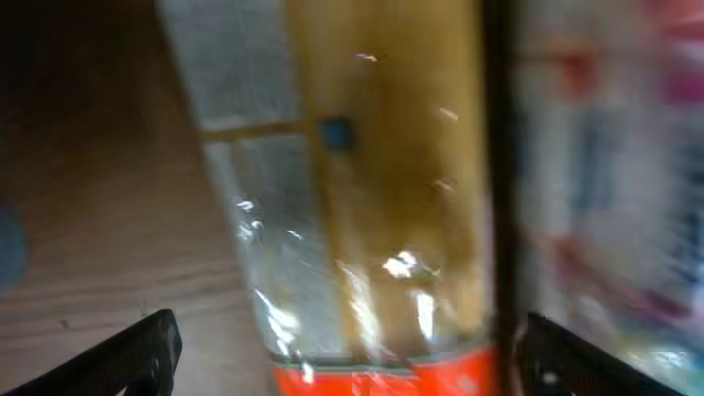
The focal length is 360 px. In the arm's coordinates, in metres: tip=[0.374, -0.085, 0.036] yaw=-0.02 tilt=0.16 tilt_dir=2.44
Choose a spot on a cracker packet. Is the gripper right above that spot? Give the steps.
Cracker packet: pixel (374, 209)
Spot straight below the gripper: (355, 292)
Gap right in the image ≈ 0.005 m
Gap up in the image ≈ 0.028 m
Image right, in the arm's axes = (cos(yaw), sin(yaw)) = (cos(-0.02), sin(-0.02)) = (1.000, -0.020)
Image up, in the arm's axes = (-sin(yaw), cos(yaw)) = (0.020, 1.000)
Move = gap right · image right + gap up · image up = 0.005 · (1.000, -0.020) + 0.028 · (0.020, 1.000) = (0.006, 0.028) m
New position = tip + move = (0.374, -0.085) + (0.006, 0.028) = (0.380, -0.057) m
Distance to move = √(0.006² + 0.028²) = 0.029 m
Lined up (within 0.02 m)? 0.029 ≥ 0.02, so no
